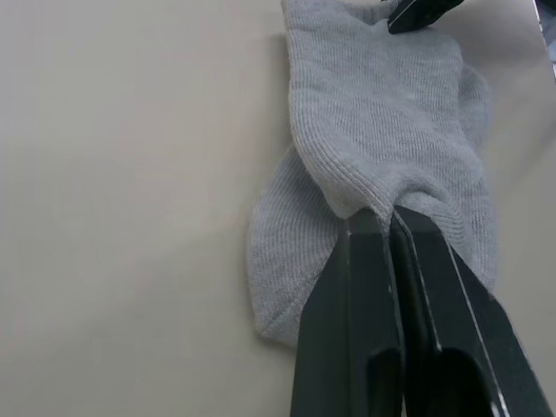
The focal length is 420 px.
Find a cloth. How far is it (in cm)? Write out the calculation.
Position in the image: (390, 110)
Edge pixels: (278, 168), (482, 168)
Span in the image = 482 − 278 = 204 px
True span ≈ 7.5 cm
Distance = focal length × true span / span in the image = 420 × 7.5 / 204 = 15.4 cm
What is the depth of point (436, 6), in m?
0.22
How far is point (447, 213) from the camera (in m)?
0.12
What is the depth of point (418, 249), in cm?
7.3
